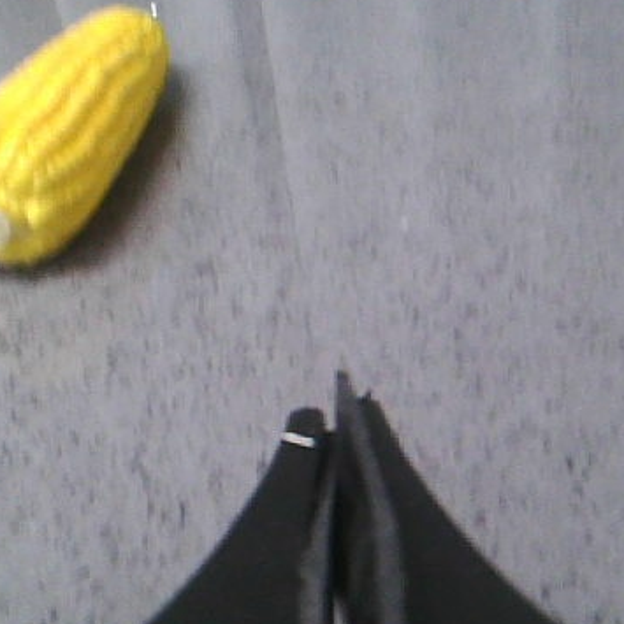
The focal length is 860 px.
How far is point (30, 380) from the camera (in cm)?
23.6
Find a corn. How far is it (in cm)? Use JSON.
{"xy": [48, 136], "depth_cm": 27.7}
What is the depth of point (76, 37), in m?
0.347
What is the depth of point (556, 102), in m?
0.351
